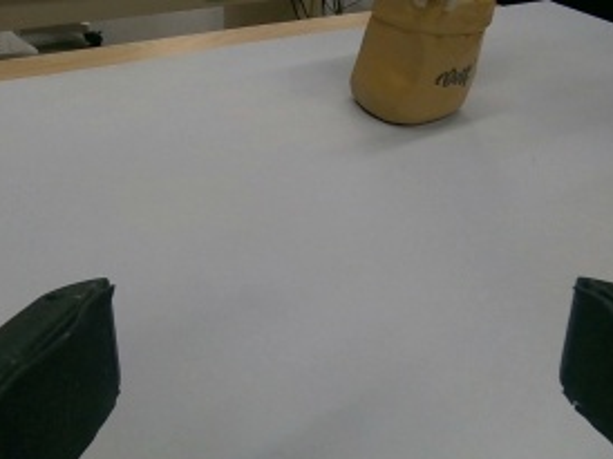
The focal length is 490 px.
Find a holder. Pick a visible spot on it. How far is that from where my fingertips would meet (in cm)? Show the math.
Where the fingertips would meet: at (328, 301), depth ≈ 11.4 cm
Holder: at (417, 59), depth ≈ 29.9 cm
Forward = object depth − fingertip depth = 29.9 − 11.4 = 18.5 cm
Right of the fingertips ≈ 7.1 cm
Down from the fingertips ≈ -13.7 cm
Straight-line distance = √(forward² + right² + down²) = √(18.5² + 7.1² + (-13.7)²) = 24.1 cm
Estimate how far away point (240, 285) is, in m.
0.21
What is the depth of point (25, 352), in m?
0.06
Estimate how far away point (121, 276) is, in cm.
20.9
